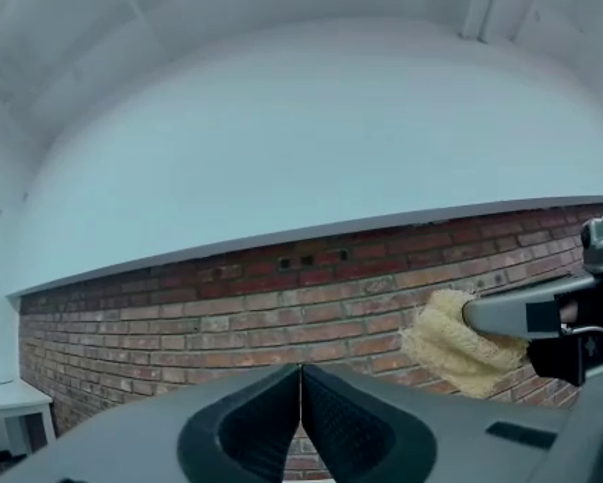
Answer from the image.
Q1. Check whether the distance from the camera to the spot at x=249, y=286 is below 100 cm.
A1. yes

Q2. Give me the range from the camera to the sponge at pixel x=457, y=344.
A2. 14.1 cm

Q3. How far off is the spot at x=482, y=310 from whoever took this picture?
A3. 13.0 cm

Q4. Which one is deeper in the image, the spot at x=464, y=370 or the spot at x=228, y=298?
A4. the spot at x=228, y=298

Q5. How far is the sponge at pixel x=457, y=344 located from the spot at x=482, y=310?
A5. 3.6 cm

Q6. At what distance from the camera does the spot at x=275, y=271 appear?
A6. 67.1 cm

